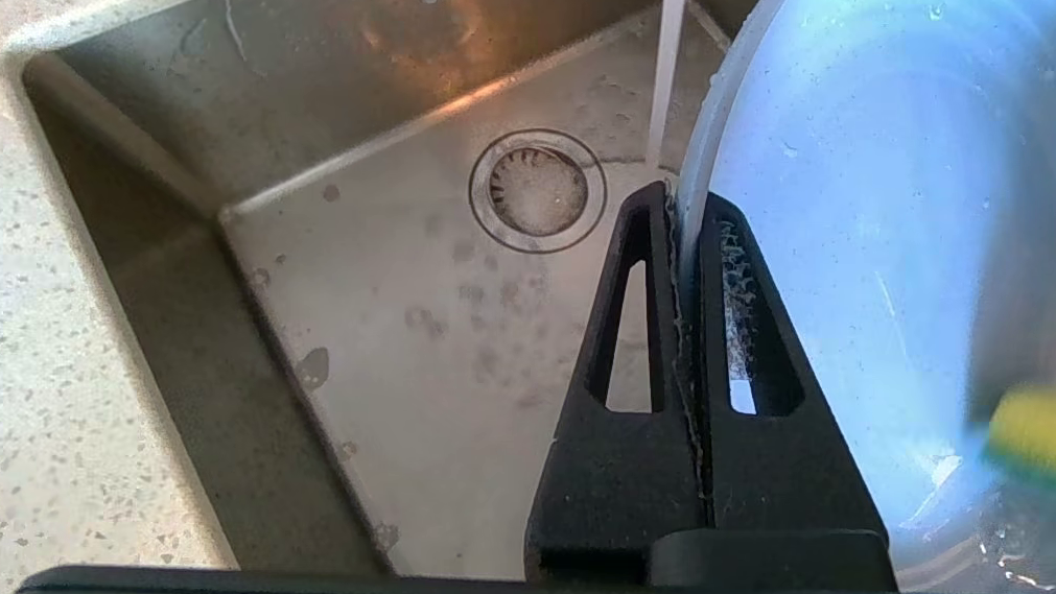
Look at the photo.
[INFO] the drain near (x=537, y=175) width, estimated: 114 millimeters
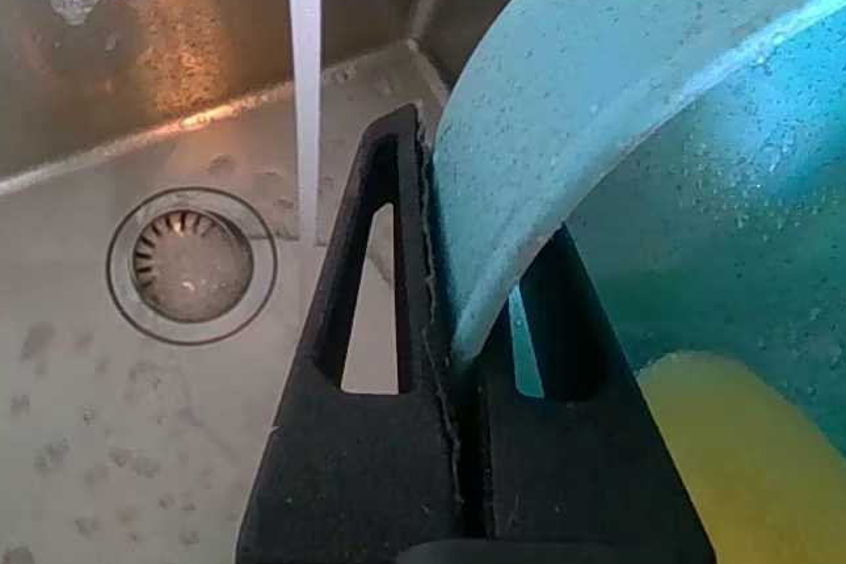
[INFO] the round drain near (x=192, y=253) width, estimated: 116 millimeters
